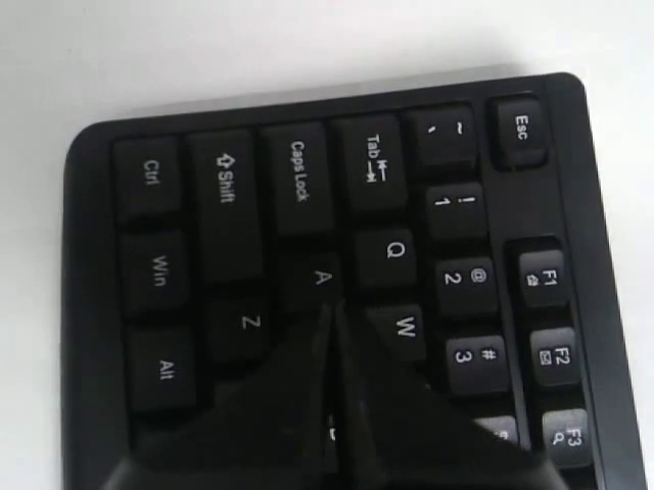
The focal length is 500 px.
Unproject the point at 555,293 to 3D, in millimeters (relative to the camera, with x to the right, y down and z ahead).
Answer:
(55, 17, 122)

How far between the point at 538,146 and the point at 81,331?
0.402 feet

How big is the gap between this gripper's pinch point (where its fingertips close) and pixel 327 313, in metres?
0.02

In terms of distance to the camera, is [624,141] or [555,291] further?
[624,141]

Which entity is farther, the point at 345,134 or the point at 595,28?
the point at 595,28

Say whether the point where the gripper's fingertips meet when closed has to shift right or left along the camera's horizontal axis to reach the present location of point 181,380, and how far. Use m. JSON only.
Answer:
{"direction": "left", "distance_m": 0.036}

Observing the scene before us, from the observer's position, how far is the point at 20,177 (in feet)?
0.46

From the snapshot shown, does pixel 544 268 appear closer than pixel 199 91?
Yes

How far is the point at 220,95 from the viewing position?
14.4 cm

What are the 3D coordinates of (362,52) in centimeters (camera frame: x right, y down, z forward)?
(1.0, -5.0, 14.7)

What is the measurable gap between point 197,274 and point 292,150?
3.8 centimetres

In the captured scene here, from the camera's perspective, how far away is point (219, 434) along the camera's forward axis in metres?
0.06

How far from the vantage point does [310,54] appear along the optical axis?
0.15 metres

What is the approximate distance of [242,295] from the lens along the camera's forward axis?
4.84 inches

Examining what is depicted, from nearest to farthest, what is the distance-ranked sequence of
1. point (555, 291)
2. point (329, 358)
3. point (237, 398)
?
1. point (237, 398)
2. point (329, 358)
3. point (555, 291)

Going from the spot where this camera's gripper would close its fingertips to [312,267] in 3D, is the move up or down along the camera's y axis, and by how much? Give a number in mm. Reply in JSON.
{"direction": "up", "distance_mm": 23}

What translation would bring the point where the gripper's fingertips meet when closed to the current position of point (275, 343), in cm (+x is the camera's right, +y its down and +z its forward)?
(-1.4, -0.5, 0.2)

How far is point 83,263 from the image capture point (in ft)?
0.42

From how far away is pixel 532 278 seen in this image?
0.403 ft

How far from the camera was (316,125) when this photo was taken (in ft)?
0.42

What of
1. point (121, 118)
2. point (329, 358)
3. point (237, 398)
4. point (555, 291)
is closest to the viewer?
point (237, 398)

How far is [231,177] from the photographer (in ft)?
0.41

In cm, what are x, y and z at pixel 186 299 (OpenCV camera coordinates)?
(-3.4, 1.9, 12.3)

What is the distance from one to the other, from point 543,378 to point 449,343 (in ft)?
0.08

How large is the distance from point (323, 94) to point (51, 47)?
78 mm

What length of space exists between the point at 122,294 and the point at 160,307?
0.01 meters

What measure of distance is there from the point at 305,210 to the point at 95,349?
62 millimetres
